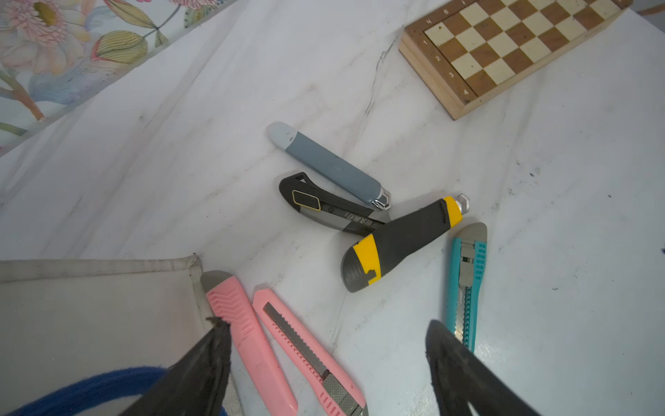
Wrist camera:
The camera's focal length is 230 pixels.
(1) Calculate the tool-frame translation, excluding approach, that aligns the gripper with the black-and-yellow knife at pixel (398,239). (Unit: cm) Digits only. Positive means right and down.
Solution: [7.0, 5.0]
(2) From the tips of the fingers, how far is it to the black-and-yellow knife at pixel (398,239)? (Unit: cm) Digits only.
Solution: 15.9
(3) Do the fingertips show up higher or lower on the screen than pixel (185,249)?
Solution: lower
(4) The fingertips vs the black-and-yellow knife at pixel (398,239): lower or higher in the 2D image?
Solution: lower
